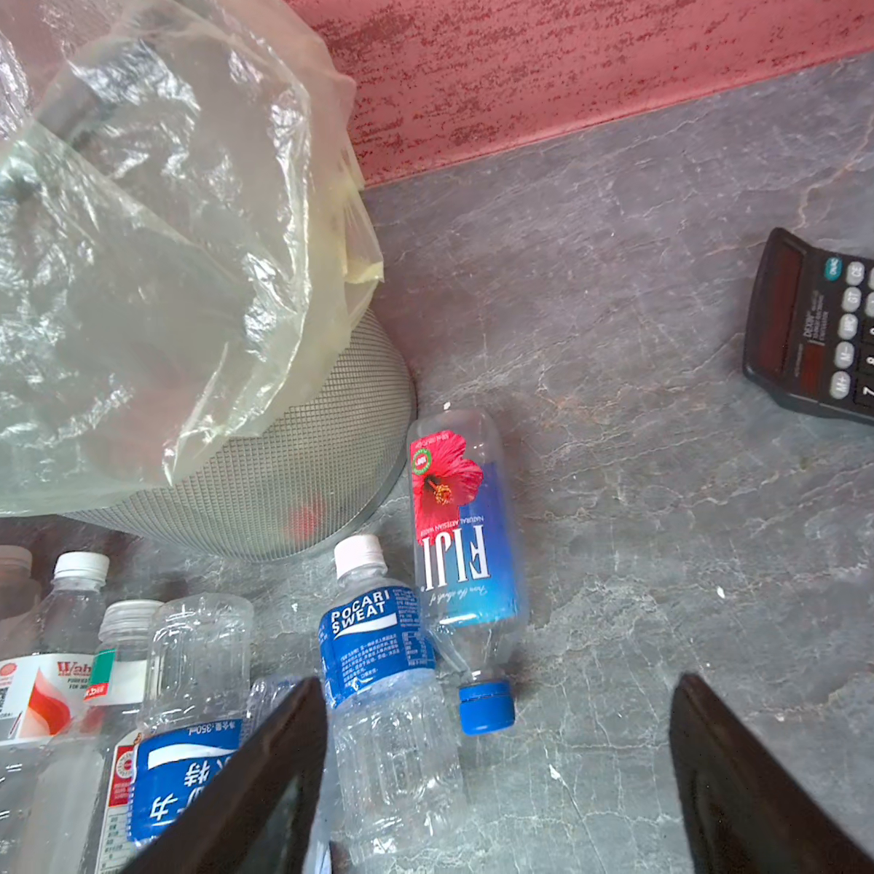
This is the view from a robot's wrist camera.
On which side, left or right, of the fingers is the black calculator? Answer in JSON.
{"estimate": "right"}
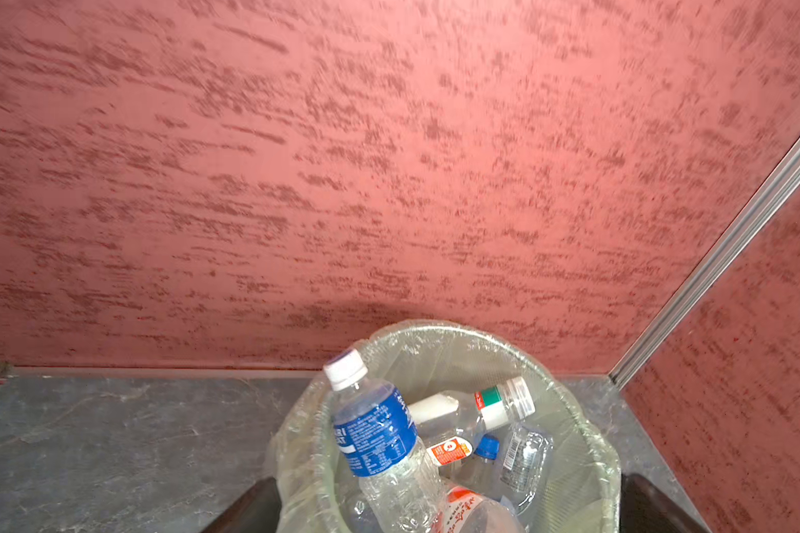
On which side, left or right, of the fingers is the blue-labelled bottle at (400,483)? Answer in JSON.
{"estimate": "left"}
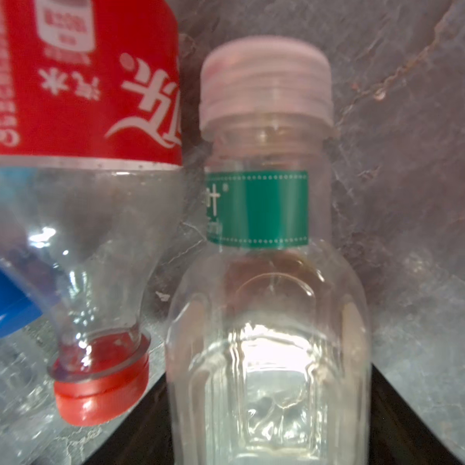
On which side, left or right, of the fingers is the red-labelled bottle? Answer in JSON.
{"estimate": "left"}
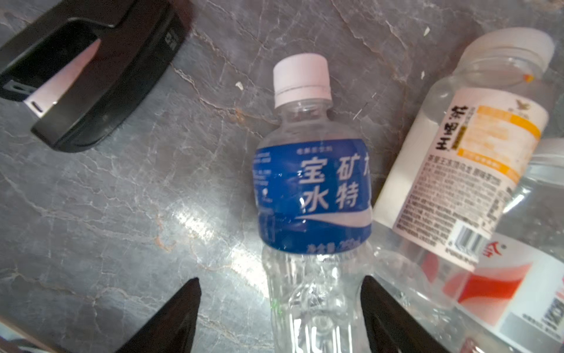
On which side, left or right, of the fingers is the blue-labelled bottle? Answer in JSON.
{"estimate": "right"}
